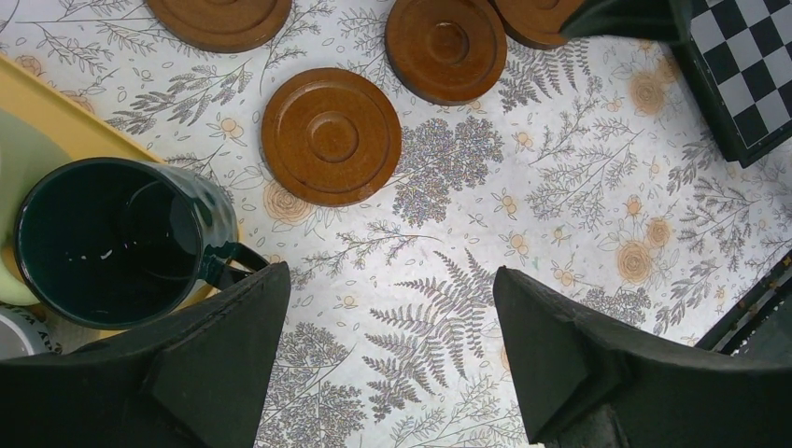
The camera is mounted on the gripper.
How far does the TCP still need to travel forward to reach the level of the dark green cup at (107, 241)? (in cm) 7.1 centimetres
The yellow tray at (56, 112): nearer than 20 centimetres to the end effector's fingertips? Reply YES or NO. NO
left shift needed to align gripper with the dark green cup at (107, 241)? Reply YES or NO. YES
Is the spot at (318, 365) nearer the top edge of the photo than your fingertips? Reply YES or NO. NO
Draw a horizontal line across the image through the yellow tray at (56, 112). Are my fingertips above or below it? below
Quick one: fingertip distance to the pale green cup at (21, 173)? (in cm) 19.5 centimetres
